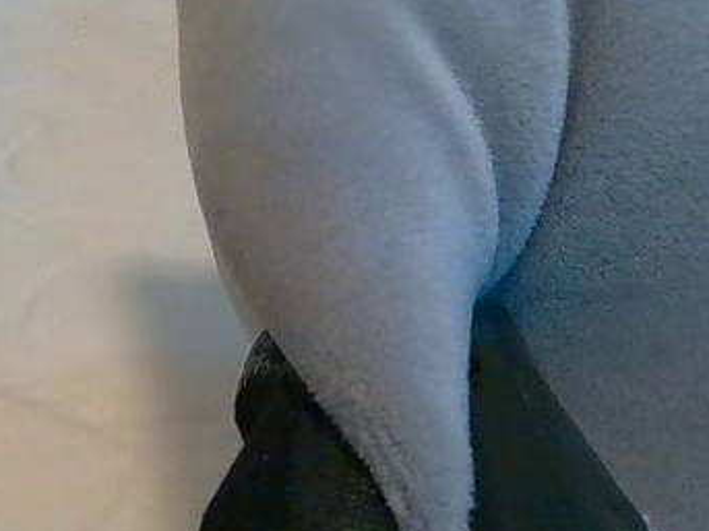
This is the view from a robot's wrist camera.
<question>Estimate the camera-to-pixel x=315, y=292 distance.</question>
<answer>7.3cm</answer>
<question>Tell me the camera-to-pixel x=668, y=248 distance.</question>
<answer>9.7cm</answer>
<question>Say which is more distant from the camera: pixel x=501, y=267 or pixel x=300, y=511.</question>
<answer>pixel x=501, y=267</answer>
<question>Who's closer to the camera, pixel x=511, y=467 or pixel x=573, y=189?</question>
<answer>pixel x=511, y=467</answer>
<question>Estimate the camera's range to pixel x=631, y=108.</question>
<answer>9.6cm</answer>
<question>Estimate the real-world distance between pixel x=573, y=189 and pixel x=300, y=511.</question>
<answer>5.3cm</answer>
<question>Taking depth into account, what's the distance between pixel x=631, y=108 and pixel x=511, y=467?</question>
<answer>5.0cm</answer>
